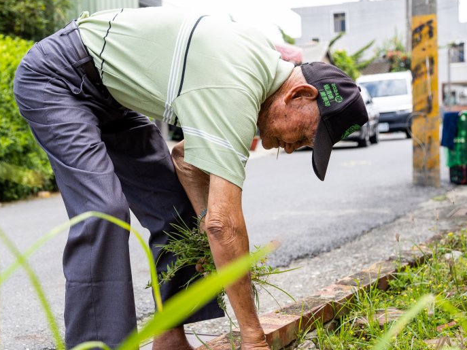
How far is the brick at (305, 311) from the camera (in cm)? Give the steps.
Opposite edges: (276, 312), (340, 306)
True span ≈ 25.7 cm
Span in pixels = sqrt((340 - 276)^2 + (312 - 306)^2) = 64 px
Focal length ≈ 690 px
Depth = focal length * true span / span in pixels = 690 * 25.7 / 64 = 277.1 cm
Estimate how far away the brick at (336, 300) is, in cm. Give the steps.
Opposite edges: (357, 288), (334, 313)
True span ≈ 14.6 cm
Span in pixels = sqrt((357 - 334)^2 + (313 - 288)^2) = 34 px
Depth = focal length * true span / span in pixels = 690 * 14.6 / 34 = 296.3 cm
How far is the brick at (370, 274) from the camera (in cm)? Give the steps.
Opposite edges: (344, 285), (395, 262)
True span ≈ 26.3 cm
Span in pixels = sqrt((395 - 344)^2 + (285 - 262)^2) = 56 px
Depth = focal length * true span / span in pixels = 690 * 26.3 / 56 = 324.1 cm
